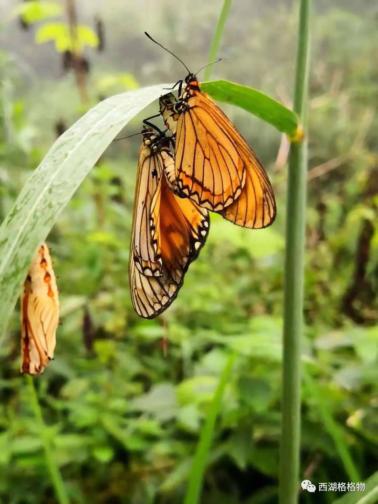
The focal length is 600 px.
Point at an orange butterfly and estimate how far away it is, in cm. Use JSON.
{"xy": [215, 159], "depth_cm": 11.9}
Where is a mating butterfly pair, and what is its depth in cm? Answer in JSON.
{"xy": [189, 194], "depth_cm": 11.2}
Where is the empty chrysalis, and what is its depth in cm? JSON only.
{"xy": [39, 314], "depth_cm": 11.4}
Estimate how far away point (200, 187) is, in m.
0.11
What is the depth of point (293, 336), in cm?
13.8
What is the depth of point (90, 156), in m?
0.09
